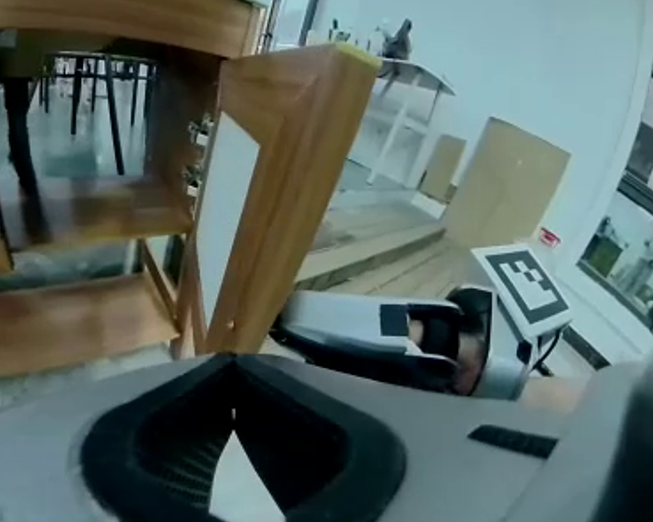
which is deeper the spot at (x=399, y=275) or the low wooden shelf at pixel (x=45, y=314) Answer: spot at (x=399, y=275)
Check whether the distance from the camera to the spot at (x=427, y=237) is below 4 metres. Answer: yes
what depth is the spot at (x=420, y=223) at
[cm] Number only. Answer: 173.4
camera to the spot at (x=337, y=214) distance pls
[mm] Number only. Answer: 1281
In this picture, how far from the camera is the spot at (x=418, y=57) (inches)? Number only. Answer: 74.6
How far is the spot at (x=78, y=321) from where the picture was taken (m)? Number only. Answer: 0.407
